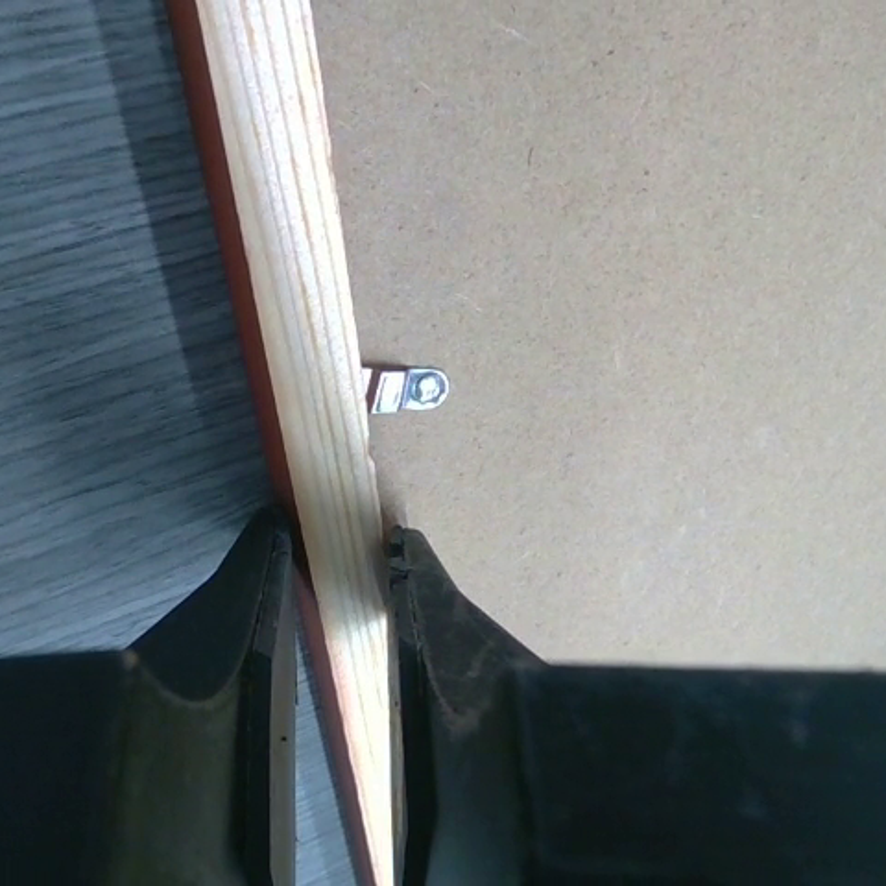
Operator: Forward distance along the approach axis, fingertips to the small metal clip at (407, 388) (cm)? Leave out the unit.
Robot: 1.8
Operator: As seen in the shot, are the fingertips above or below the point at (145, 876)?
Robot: above
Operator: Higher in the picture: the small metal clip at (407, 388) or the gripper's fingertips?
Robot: the small metal clip at (407, 388)
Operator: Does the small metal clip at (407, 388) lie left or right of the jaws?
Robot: right
